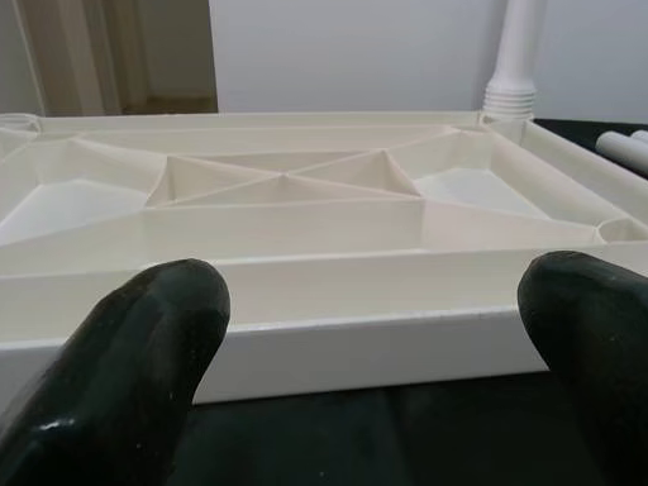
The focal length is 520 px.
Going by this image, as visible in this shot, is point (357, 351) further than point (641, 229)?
No

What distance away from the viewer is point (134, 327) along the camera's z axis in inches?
2.73

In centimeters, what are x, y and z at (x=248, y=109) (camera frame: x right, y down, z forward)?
(-8.3, -14.8, 57.0)

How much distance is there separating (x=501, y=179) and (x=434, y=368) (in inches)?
10.05

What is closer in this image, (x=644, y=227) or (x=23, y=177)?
(x=644, y=227)

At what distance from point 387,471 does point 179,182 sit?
223 millimetres

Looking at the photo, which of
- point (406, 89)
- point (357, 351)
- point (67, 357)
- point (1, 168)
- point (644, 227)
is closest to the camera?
point (67, 357)

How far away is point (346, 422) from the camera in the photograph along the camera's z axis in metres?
0.182

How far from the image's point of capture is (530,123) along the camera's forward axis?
446 millimetres

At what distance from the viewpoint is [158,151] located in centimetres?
36.9

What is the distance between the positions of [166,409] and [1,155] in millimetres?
342

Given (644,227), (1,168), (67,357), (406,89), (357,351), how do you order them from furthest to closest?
(406,89), (1,168), (644,227), (357,351), (67,357)

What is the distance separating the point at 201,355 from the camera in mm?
87

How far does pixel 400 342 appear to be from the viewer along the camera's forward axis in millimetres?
183

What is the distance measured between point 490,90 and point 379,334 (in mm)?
362

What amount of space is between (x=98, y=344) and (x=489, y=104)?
1.535ft

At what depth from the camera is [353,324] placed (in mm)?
176

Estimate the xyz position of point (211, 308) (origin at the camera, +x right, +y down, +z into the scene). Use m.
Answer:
(-0.020, 0.012, 0.091)

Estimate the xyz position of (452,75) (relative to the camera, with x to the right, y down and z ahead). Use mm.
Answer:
(142, -185, 562)

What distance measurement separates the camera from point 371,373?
0.620 feet

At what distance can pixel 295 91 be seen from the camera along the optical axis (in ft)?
1.854

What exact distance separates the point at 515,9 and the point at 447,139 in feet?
0.501
